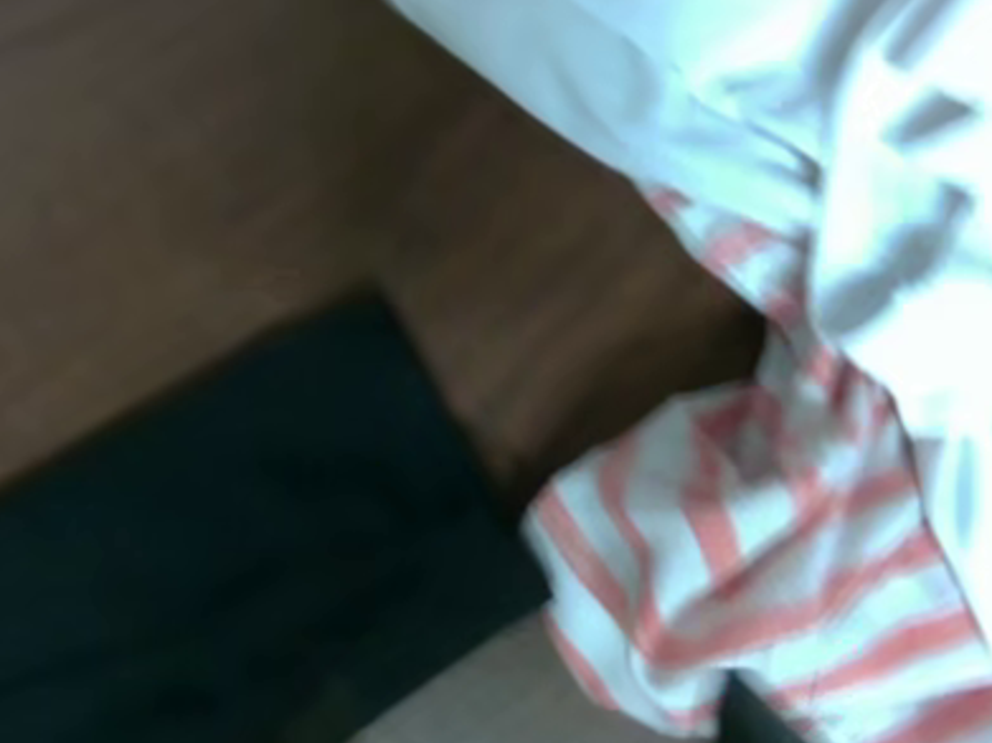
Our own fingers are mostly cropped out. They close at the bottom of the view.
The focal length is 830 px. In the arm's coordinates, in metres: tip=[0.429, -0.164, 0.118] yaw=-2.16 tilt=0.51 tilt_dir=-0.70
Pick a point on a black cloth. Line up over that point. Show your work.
Black cloth: pixel (57, 713)
Going straight down, the gripper lands at: (502, 601)
Error right in the image ≈ -0.116 m
Error up in the image ≈ -0.030 m
Image right, in the arm's axes = (cos(yaw), sin(yaw)) = (cos(-2.16), sin(-2.16)) = (-0.556, -0.831)
Image up, in the arm's axes = (-sin(yaw), cos(yaw)) = (0.831, -0.556)
Move = error right × image right + error up × image up = -0.116 × (-0.556, -0.831) + (-0.030) × (0.831, -0.556) = (0.040, 0.113) m
New position = tip + move = (0.429, -0.164) + (0.040, 0.113) = (0.469, -0.051) m
Distance to move = √(0.040² + 0.113²) = 0.120 m
Lined up before the move (within 0.02 m)? 0.120 ≥ 0.02, so no
